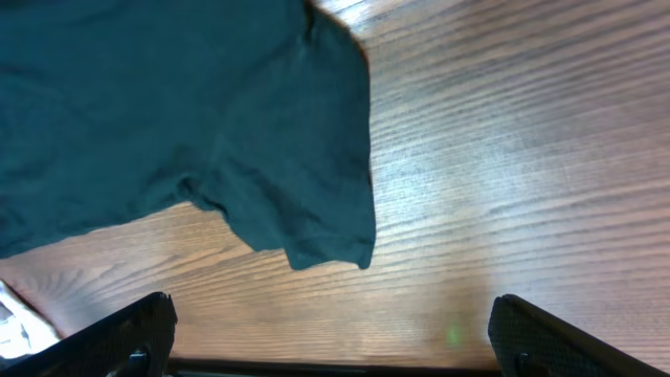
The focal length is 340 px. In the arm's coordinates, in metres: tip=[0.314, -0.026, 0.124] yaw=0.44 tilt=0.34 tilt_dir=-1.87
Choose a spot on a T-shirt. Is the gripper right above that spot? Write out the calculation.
T-shirt: pixel (178, 101)
Where the gripper would land: (386, 108)
Error right in the picture ≈ -0.138 m
Error up in the picture ≈ -0.010 m, ignoring height (the point only appears above the landing spot because of the viewpoint)
Picture right, in the arm's axes = (cos(yaw), sin(yaw)) = (cos(0.44), sin(0.44)) = (0.905, 0.426)
Picture up, in the arm's axes = (-sin(yaw), cos(yaw)) = (-0.426, 0.905)
Move = error right · picture right + error up · picture up = -0.138 · (0.905, 0.426) + (-0.010) · (-0.426, 0.905) = (-0.121, -0.068) m
New position = tip + move = (0.314, -0.026) + (-0.121, -0.068) = (0.193, -0.094) m
Length of the move = √((-0.121)² + (-0.068)²) = 0.139 m
Lined up (within 0.02 m)? 0.139 ≥ 0.02, so no
